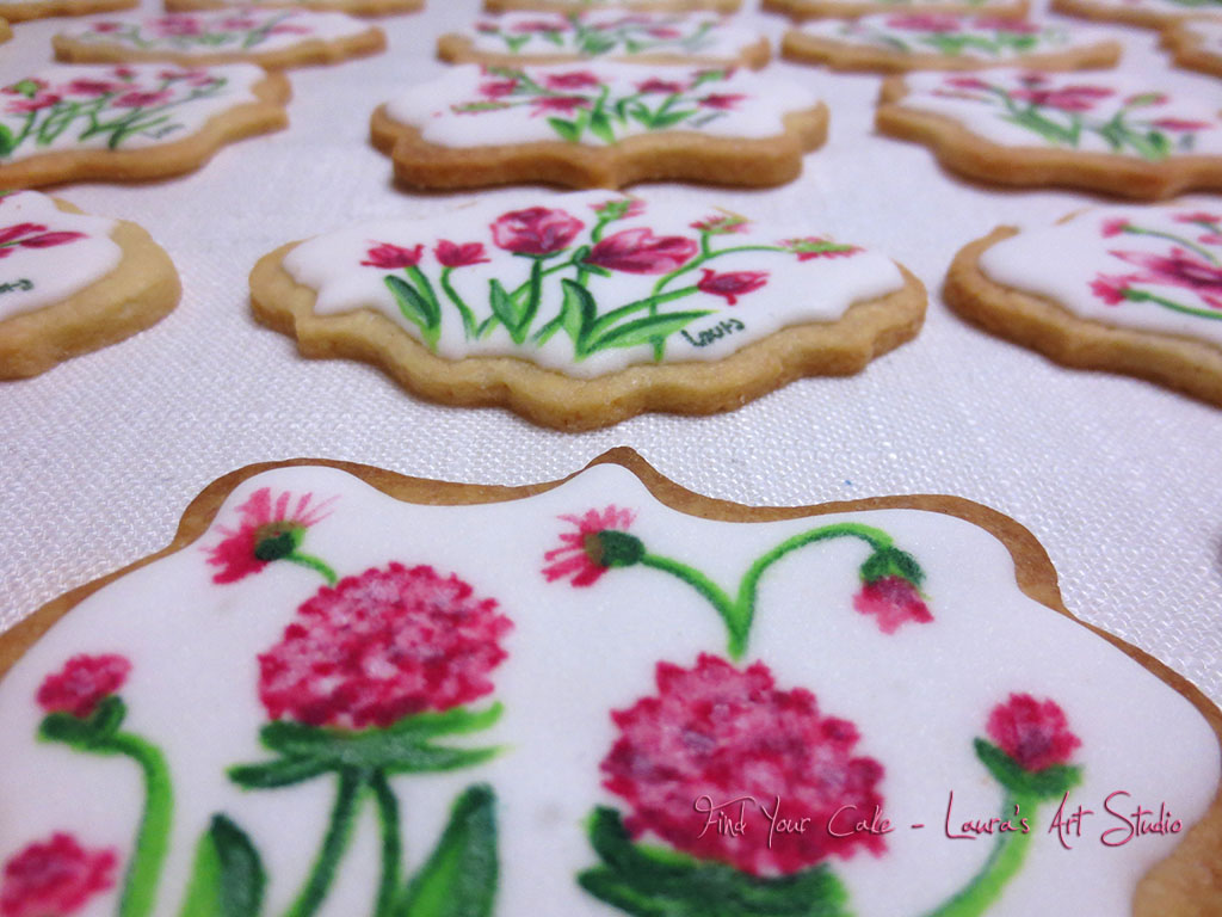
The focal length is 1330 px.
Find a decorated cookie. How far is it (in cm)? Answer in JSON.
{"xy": [588, 305], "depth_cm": 18.1}
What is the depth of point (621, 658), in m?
0.142
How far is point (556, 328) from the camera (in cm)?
17.8
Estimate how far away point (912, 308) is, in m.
0.191
